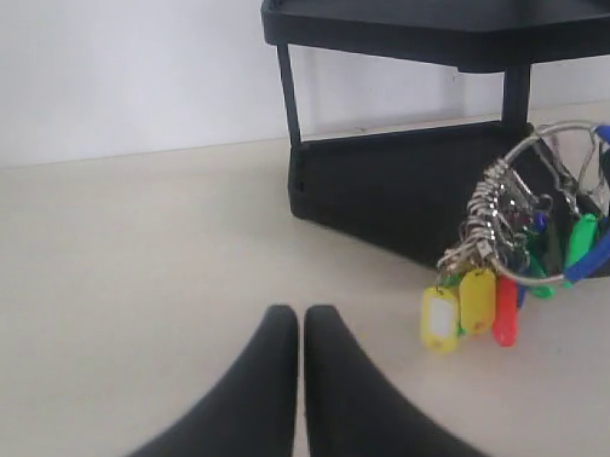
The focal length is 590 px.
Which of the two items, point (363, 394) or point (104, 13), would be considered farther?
point (104, 13)

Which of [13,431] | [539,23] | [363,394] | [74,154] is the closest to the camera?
[363,394]

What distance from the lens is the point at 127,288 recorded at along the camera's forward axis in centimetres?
48.6

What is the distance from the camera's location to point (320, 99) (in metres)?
0.66

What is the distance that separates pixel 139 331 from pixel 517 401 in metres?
0.26

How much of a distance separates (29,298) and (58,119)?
27.6cm

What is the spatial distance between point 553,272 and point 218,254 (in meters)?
0.27

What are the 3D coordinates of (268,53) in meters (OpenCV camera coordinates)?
(-0.040, -0.190, 0.642)

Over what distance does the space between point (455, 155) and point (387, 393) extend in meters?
0.52

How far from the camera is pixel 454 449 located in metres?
0.07

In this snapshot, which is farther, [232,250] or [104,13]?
[104,13]

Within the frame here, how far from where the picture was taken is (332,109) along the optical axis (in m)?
0.67

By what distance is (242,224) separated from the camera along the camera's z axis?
54.8cm

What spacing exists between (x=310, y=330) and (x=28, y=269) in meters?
0.50

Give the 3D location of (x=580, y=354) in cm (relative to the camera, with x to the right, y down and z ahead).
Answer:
(16.6, 7.6, 36.4)

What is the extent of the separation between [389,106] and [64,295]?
39.2cm

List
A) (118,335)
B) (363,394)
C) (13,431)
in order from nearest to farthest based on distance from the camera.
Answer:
(363,394)
(13,431)
(118,335)

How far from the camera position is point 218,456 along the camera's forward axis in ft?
0.21

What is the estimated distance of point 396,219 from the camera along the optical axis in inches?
19.14

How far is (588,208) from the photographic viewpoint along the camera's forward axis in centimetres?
34.7

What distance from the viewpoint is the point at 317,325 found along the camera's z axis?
103 millimetres

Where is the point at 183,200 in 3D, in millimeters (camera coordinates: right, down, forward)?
(-123, -29, 602)

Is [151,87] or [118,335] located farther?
[151,87]
